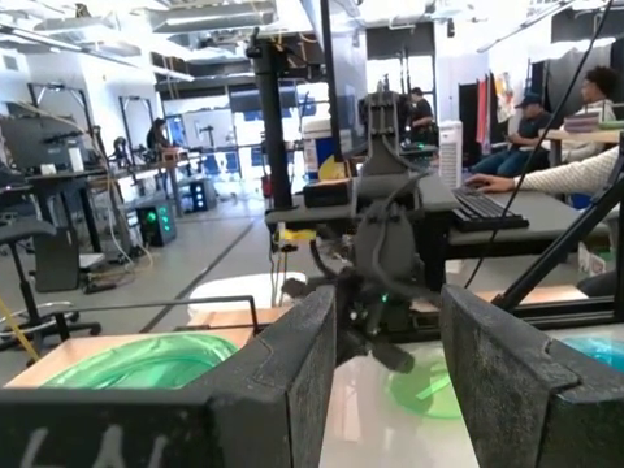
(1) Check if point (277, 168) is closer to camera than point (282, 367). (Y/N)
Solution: N
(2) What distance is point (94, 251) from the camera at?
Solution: roughly 392.6 cm
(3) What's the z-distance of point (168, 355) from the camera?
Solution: roughly 37.9 cm
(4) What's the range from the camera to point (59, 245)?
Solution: roughly 346.5 cm
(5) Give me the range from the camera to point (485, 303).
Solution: roughly 9.1 cm
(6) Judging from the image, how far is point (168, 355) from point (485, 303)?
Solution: roughly 34.3 cm
